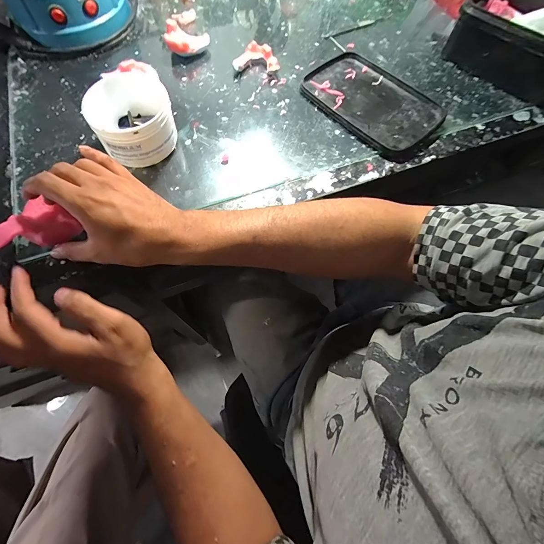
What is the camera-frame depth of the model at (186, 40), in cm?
43.6
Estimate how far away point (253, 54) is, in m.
0.413
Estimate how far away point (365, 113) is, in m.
0.392
